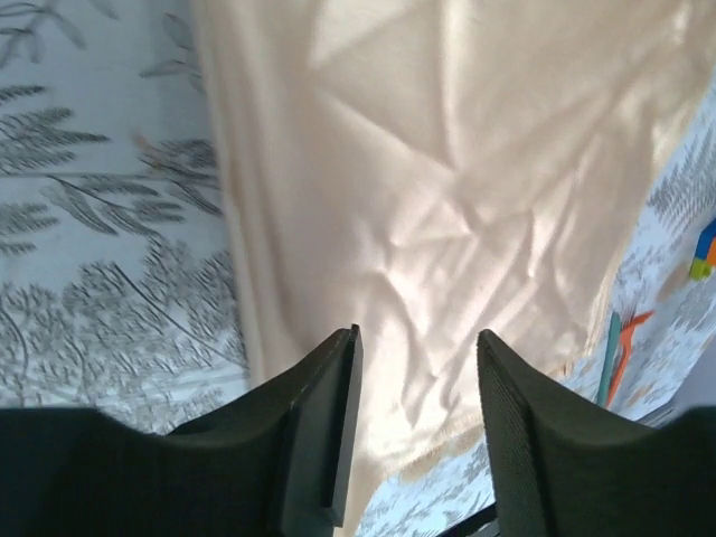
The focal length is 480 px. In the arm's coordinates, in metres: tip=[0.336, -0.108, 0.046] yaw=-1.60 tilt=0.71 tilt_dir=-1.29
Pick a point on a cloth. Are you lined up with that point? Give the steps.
Cloth: pixel (449, 133)
Going straight down, the gripper lands at: (353, 278)
Offset right in the picture: about 0.045 m
Offset up in the picture: about 0.041 m
Picture right, in the arm's axes = (cos(yaw), sin(yaw)) = (cos(-1.60), sin(-1.60)) = (-0.029, -1.000)
Picture up, in the arm's axes = (-sin(yaw), cos(yaw)) = (1.000, -0.029)
Move = offset right * picture right + offset up * picture up = 0.045 * (-0.029, -1.000) + 0.041 * (1.000, -0.029) = (0.040, -0.046) m
Target = tip + move = (0.336, -0.108) + (0.040, -0.046) = (0.376, -0.154) m
Length of the move = sqrt(0.040^2 + (-0.046)^2) = 0.061 m
Lined up (within 0.02 m)? 0.061 >= 0.02, so no
